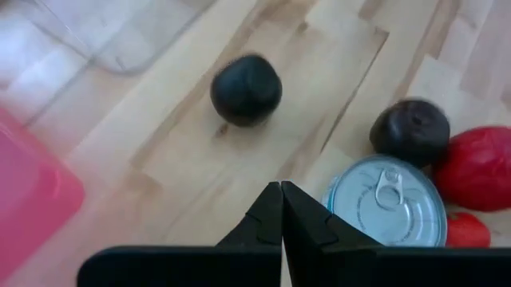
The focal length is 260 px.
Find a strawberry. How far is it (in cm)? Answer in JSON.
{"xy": [467, 230], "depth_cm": 18.7}
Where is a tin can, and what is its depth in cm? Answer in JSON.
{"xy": [382, 195], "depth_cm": 19.2}
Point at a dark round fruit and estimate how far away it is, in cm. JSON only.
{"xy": [247, 84], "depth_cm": 18.8}
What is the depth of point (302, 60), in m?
0.26
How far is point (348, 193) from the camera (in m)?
0.19
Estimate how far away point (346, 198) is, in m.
0.19
